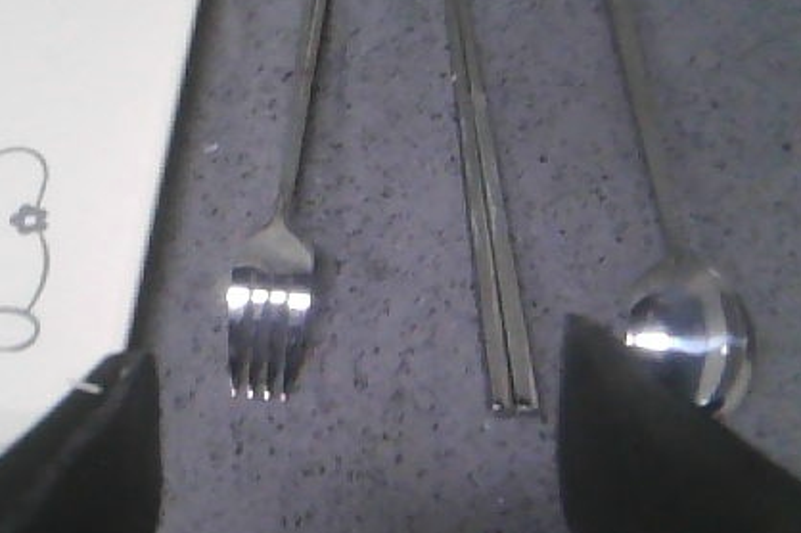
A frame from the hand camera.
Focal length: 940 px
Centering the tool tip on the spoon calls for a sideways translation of 0.10 m right.
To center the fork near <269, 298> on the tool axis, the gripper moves 0.03 m left and 0.07 m down.
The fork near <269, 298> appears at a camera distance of 0.28 m.
